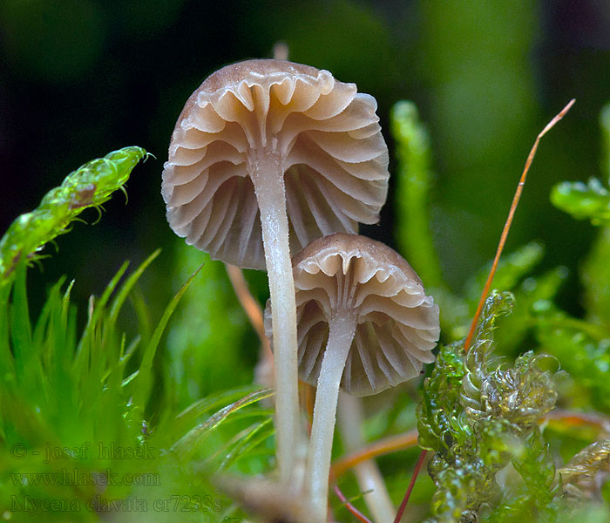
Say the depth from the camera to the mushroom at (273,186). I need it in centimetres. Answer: Approximately 4.5 cm.
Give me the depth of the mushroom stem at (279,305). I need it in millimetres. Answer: About 42 mm from the camera.
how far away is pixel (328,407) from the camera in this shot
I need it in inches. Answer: The camera is 1.7 in from pixel (328,407).
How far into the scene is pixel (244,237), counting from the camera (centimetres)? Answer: It's 4.9 cm away.
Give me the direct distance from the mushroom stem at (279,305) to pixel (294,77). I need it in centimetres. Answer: Approximately 1.1 cm.
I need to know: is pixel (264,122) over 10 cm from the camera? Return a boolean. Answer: false
